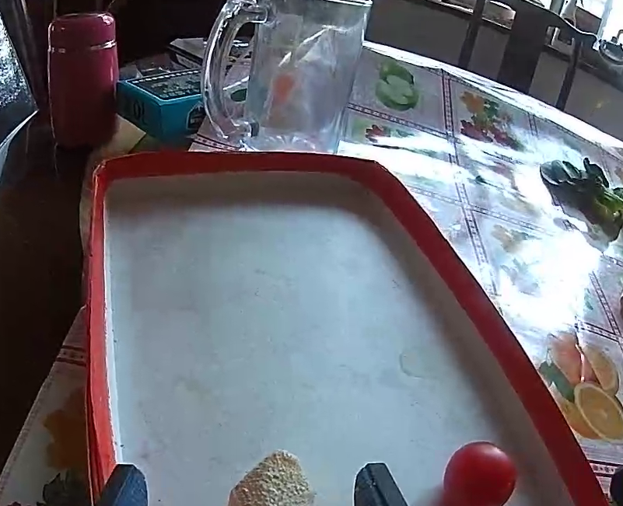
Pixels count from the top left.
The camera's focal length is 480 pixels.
Now determine: point (543, 469) or point (489, 140), which is farther from the camera?
Answer: Looks like point (489, 140).
camera to point (529, 34) distance pls
Answer: That's 1.368m.
depth from camera for point (107, 235)
Answer: Depth: 0.270m.
How distant is point (543, 469) from point (107, 235)?
Answer: Around 0.273m, point to point.
